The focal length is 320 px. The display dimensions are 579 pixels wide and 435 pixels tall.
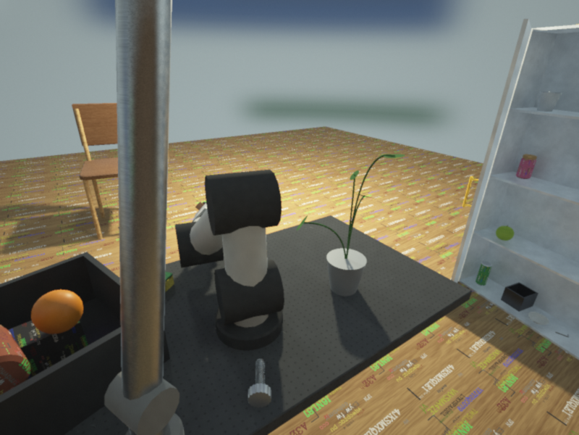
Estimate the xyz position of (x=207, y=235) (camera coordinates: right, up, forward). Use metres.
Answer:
(-0.170, -0.037, 0.669)

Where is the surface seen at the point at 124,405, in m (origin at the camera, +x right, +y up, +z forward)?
(-0.202, -0.229, 0.394)

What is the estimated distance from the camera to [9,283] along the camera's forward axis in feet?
2.046

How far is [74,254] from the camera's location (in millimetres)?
2056

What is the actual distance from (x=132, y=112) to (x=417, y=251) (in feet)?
7.029

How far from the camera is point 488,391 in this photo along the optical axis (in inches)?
48.76

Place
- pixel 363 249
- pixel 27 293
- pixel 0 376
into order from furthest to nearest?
1. pixel 363 249
2. pixel 27 293
3. pixel 0 376

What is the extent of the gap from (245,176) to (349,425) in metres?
0.997

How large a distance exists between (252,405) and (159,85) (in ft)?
1.610

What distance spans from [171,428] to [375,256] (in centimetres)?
68.5

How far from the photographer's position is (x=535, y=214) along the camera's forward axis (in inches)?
63.26

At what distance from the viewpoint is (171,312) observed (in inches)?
28.86

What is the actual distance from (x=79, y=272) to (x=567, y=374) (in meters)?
1.779

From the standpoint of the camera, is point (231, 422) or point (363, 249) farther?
point (363, 249)

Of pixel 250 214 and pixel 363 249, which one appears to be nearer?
pixel 250 214

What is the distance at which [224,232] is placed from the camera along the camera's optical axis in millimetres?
566

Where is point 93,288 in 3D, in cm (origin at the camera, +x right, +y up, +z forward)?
(-45.9, -16.5, 75.5)

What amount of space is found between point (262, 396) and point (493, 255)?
179.1 cm

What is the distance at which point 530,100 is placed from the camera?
150.7 cm

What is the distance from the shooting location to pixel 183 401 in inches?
21.27

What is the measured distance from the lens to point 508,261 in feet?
5.803

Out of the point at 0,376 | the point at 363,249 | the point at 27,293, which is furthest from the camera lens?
the point at 363,249
